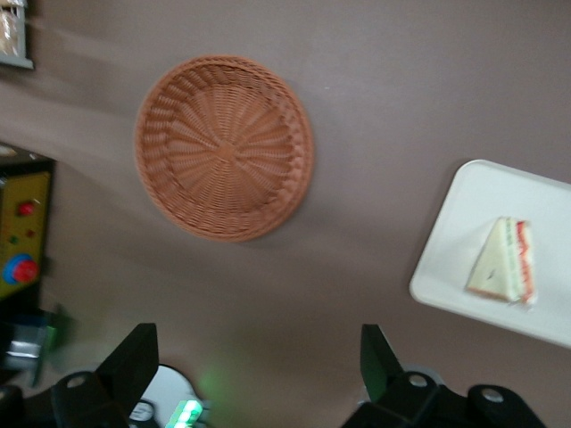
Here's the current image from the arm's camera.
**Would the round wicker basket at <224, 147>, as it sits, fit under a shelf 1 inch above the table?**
no

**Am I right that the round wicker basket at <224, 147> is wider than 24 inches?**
no

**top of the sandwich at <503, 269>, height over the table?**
It reaches 2.1 inches.

